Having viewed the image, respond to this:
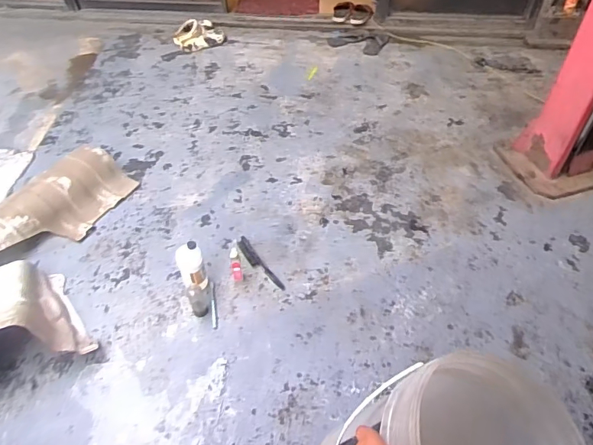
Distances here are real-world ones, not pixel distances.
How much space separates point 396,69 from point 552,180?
998 millimetres

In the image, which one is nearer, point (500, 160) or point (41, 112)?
point (500, 160)

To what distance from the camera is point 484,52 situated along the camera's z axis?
8.372ft

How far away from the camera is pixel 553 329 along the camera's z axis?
5.006 feet

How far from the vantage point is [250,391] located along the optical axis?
145.6cm

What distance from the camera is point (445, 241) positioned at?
1.768m

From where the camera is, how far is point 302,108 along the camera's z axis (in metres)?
2.318

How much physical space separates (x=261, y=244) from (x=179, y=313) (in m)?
0.391

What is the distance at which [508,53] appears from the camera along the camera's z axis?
8.450 feet

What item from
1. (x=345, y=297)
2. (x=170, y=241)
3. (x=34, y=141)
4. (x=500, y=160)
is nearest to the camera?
(x=345, y=297)

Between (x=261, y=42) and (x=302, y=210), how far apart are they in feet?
4.185

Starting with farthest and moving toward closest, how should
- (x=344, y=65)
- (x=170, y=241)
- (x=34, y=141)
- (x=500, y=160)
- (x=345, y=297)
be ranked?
(x=344, y=65) → (x=34, y=141) → (x=500, y=160) → (x=170, y=241) → (x=345, y=297)

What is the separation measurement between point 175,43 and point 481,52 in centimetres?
167.9

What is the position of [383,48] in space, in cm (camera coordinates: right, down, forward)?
(47.7, -95.6, 261.5)

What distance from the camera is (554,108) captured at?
1.812m

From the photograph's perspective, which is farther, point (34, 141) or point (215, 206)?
point (34, 141)

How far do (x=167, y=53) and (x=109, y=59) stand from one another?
310 mm

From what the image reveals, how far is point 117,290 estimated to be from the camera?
168.0 cm

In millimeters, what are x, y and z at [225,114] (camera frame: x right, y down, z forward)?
(-341, -522, 2301)

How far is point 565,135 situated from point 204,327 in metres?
1.503

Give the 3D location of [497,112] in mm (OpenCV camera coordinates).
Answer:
(938, -516, 2220)

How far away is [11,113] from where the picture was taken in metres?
2.524

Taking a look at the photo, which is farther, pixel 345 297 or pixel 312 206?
pixel 312 206
